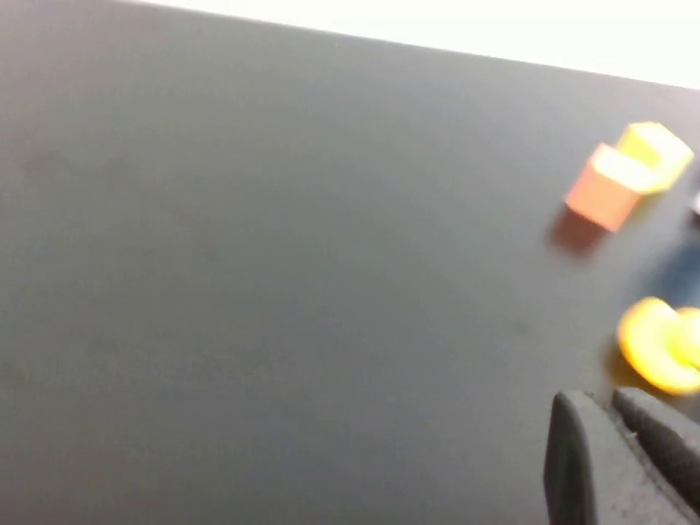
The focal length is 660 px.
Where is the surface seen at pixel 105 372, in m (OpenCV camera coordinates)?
(-0.105, 0.044, 0.284)

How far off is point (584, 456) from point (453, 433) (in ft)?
0.706

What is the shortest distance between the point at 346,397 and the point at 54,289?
0.146 m

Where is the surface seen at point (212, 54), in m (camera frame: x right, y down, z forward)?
(-0.110, -0.169, 0.526)

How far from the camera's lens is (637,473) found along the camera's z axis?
8.5cm

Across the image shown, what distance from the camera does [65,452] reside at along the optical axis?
10.01 inches

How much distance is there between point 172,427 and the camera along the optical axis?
270 millimetres

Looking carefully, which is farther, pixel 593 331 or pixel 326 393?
pixel 593 331

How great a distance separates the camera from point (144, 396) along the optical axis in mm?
279

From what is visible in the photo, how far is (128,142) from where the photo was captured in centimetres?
41.4

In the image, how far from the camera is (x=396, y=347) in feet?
1.078

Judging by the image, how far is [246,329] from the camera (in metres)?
0.316

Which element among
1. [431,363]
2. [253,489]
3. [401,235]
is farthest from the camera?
[401,235]

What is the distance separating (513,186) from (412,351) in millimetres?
195

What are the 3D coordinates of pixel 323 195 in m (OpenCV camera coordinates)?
(-0.018, -0.046, 0.412)

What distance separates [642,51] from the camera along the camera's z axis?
0.713m

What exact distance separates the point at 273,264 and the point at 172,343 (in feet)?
0.247

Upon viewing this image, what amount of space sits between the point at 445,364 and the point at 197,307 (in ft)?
0.407

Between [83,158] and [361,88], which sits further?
[361,88]

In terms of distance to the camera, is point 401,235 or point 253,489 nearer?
point 253,489

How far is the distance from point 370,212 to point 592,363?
0.154 m

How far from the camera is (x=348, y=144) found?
0.465m

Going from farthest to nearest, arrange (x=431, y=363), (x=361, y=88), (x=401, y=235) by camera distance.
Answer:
(x=361, y=88) → (x=401, y=235) → (x=431, y=363)
